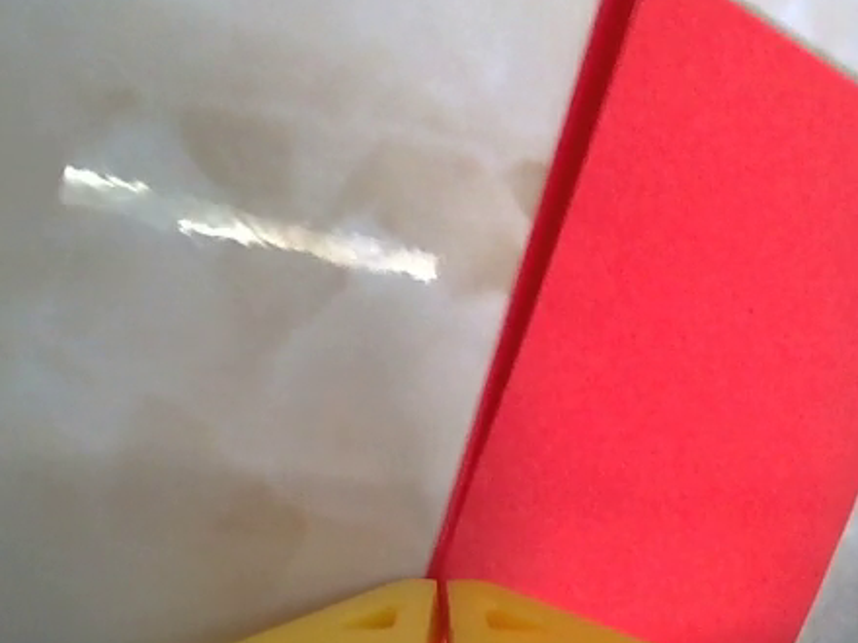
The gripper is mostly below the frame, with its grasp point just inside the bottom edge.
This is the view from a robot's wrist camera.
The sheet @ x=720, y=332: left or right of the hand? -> right
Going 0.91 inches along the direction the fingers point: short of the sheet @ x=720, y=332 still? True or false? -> true
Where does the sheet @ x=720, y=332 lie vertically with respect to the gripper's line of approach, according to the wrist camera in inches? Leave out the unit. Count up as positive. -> 1
